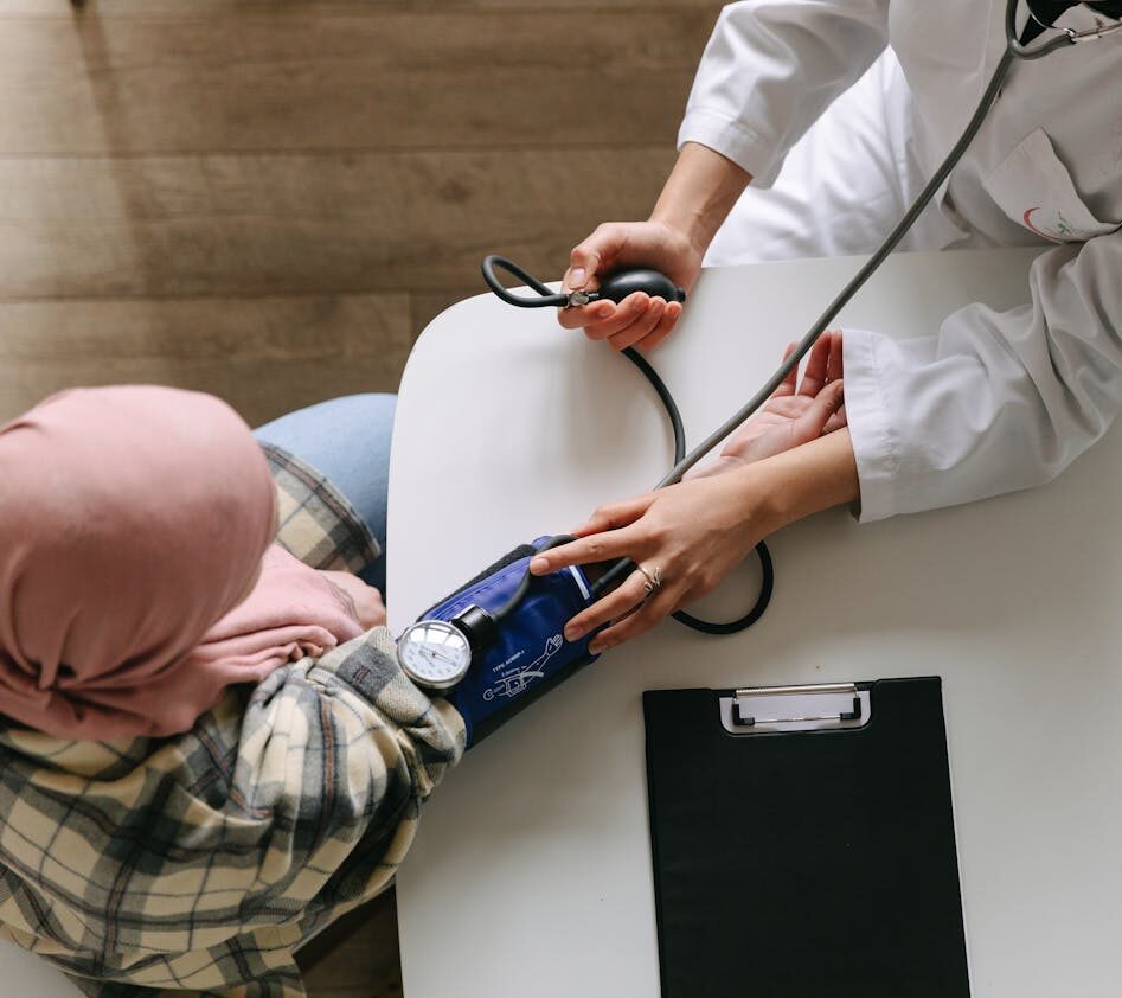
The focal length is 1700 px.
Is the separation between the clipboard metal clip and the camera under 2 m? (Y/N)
Y
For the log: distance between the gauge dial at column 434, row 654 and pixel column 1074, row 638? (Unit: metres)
About 0.48 m
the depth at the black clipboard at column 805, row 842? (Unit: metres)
About 1.24 m
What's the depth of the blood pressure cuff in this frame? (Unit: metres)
About 1.24 m
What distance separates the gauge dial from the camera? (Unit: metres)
About 1.22 m
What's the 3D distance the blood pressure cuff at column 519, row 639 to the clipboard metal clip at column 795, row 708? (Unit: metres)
About 0.22 m
